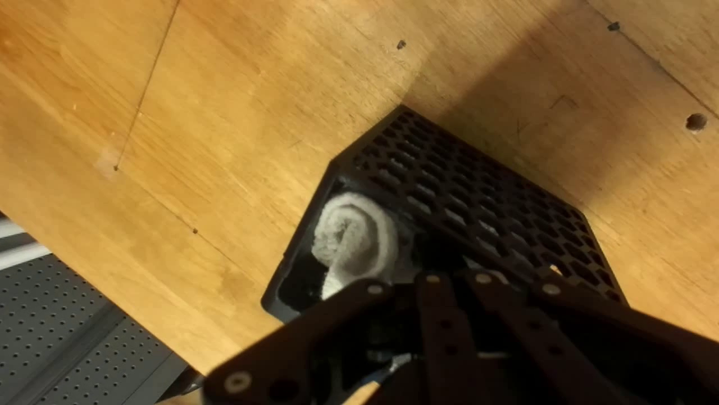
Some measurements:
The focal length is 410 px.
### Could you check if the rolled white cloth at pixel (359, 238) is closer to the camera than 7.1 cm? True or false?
false

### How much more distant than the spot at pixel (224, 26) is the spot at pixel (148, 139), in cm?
~5.6 cm

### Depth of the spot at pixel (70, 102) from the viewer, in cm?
~34.6 cm

